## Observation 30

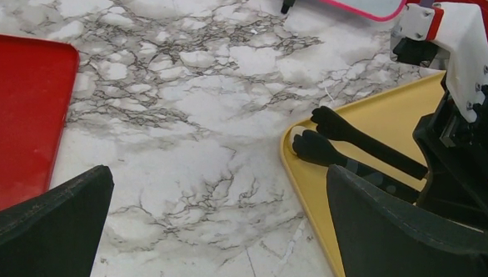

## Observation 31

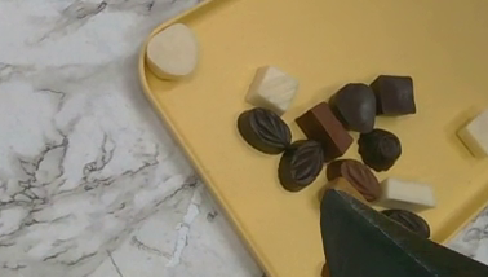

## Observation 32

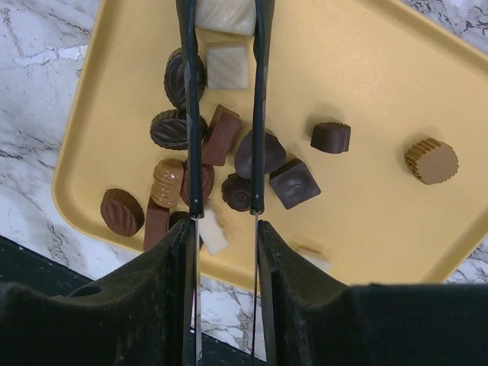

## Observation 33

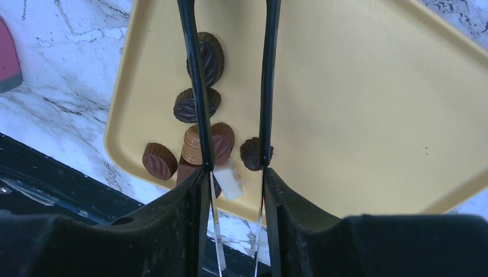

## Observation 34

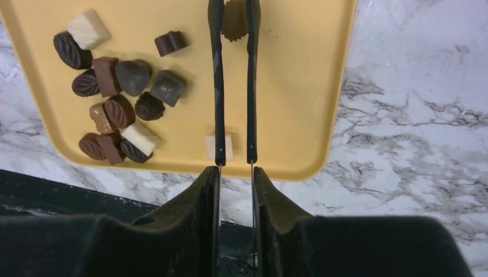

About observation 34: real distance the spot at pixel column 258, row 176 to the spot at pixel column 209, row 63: 15 cm.
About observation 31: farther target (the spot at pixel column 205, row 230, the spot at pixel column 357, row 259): The spot at pixel column 205, row 230.
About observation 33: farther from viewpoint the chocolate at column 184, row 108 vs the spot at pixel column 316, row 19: The chocolate at column 184, row 108.
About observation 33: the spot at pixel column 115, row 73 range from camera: 19 cm.
